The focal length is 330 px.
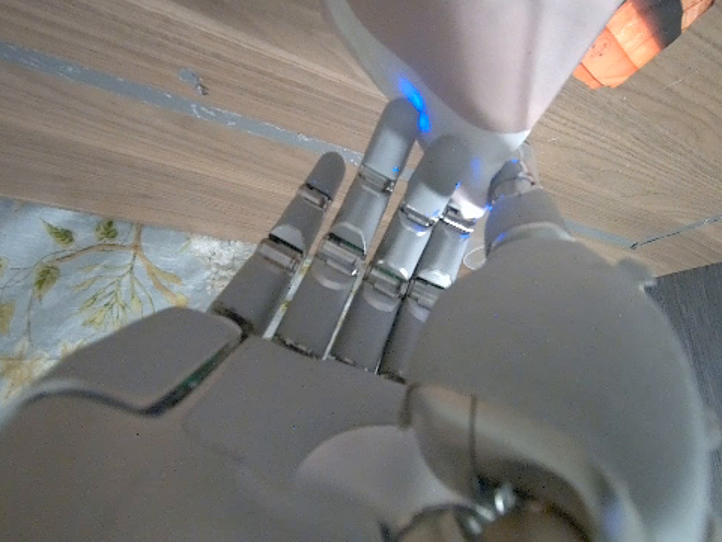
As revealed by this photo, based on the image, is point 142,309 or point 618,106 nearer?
point 618,106

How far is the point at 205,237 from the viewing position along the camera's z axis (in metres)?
0.506

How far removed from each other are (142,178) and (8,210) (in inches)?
8.08

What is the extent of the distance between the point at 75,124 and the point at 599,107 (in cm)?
43.1

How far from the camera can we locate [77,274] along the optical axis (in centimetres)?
44.2

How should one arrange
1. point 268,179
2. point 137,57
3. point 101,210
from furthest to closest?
point 101,210, point 268,179, point 137,57

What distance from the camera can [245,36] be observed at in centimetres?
22.0

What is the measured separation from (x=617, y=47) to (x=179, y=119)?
12.23 inches

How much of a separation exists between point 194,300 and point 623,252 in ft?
2.190

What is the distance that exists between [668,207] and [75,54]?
1.946ft

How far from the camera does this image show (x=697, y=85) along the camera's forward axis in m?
0.239

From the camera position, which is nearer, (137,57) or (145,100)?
(137,57)

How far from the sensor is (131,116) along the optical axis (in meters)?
0.288

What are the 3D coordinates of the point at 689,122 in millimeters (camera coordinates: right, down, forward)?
(275, -114, 271)

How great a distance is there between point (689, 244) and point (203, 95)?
0.677 meters

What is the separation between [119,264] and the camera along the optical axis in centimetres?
46.0

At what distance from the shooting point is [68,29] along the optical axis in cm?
22.0

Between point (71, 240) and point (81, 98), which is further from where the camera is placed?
point (71, 240)

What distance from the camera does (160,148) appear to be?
1.060ft

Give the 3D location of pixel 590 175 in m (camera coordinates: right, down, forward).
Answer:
(0.241, -0.092, 0.344)

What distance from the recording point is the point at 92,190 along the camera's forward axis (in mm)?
395

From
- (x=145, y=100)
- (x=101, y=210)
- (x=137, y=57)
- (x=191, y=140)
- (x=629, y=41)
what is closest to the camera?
(x=629, y=41)

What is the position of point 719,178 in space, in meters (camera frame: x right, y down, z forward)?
(0.382, -0.091, 0.343)
